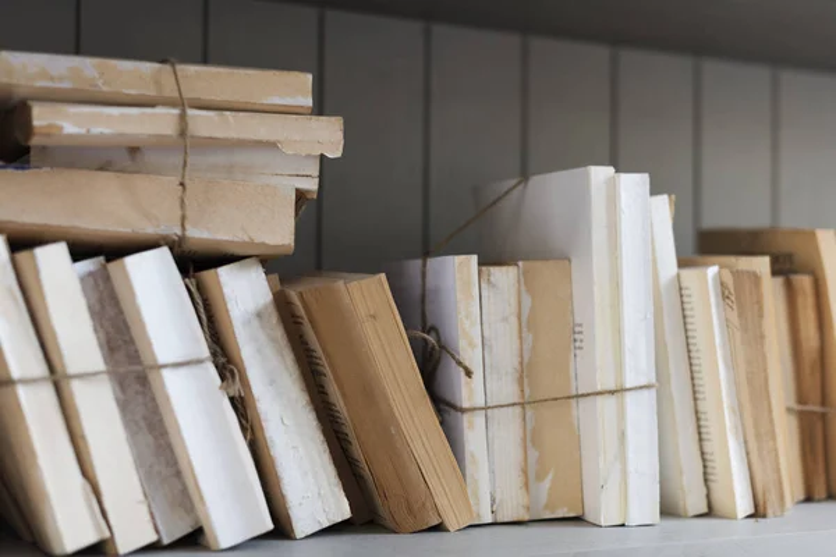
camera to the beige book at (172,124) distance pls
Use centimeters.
around 86.7 centimeters
